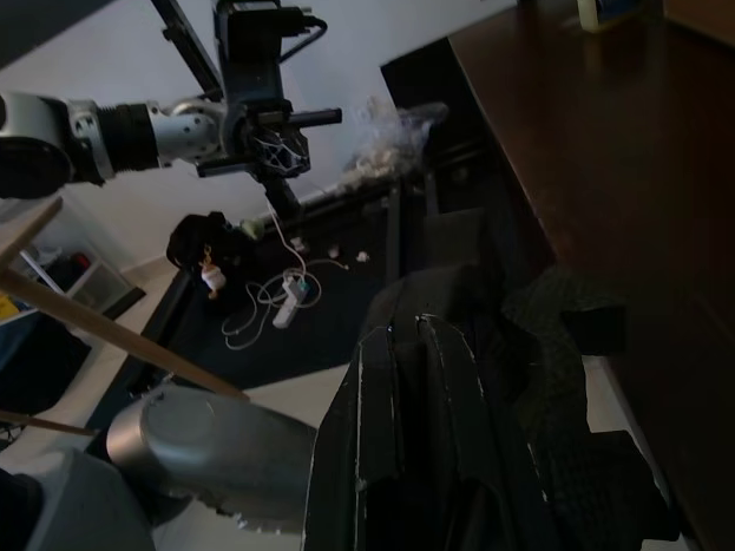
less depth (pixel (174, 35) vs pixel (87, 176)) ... Pixel (87, 176).
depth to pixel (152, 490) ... 35 cm.
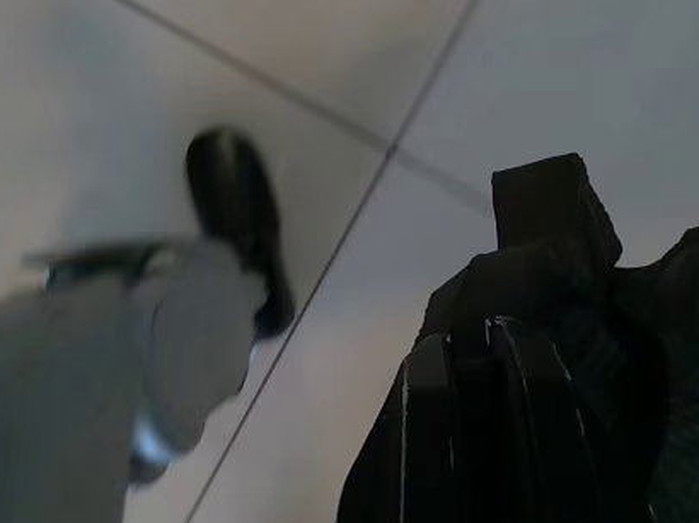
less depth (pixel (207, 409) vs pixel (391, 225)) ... Pixel (207, 409).
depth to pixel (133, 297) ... 30 cm.
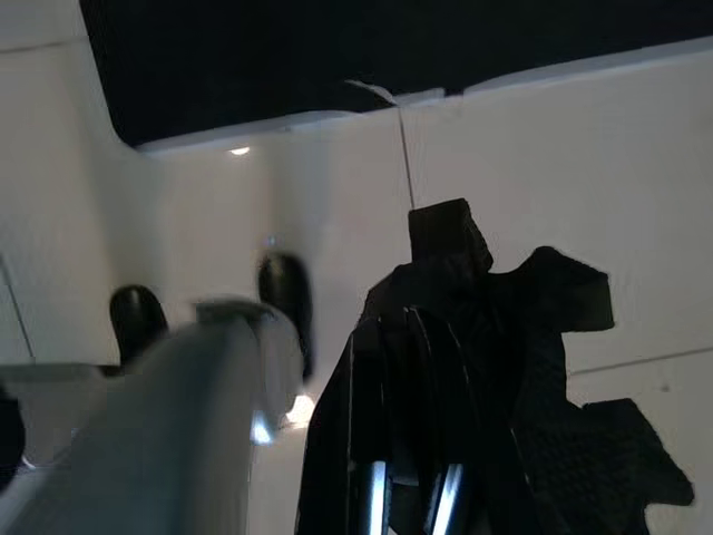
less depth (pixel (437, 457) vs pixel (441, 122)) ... Pixel (437, 457).
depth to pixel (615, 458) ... 11 cm.
